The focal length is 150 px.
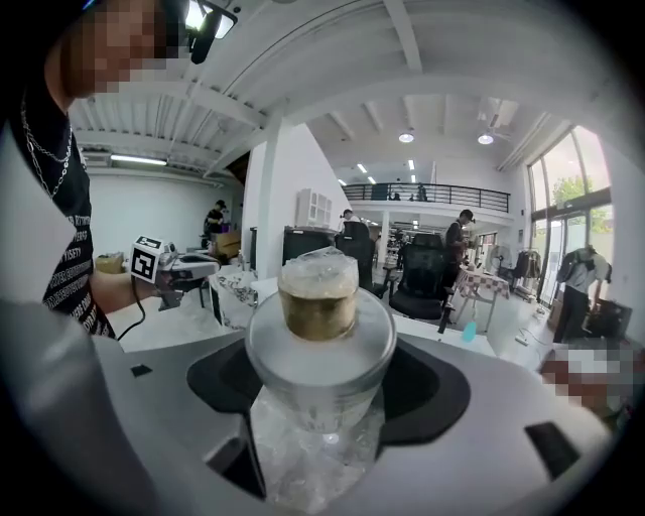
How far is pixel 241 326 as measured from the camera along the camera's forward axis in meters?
1.631

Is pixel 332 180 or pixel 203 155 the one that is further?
pixel 332 180

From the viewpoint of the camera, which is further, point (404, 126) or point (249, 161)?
point (404, 126)

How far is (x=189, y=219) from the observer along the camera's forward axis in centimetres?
338.7

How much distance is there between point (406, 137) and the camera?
433.8 centimetres

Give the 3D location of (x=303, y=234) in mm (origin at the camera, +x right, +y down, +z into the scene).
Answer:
(-225, -247, 1693)

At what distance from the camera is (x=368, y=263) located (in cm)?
144.5

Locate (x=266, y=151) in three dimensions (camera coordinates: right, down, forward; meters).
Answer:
(-0.688, -1.258, 1.554)

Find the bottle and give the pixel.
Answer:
[320, 347]

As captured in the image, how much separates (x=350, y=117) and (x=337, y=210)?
15.511ft

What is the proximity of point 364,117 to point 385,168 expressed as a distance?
2.858 metres

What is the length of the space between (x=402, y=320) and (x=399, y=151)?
25.535 feet

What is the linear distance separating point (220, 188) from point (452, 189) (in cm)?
853.8

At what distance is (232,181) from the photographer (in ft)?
12.938

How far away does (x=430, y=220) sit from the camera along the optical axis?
597.5cm

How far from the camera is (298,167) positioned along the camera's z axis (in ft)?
9.514

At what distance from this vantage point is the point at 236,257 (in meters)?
2.578

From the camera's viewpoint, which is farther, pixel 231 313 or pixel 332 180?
pixel 332 180
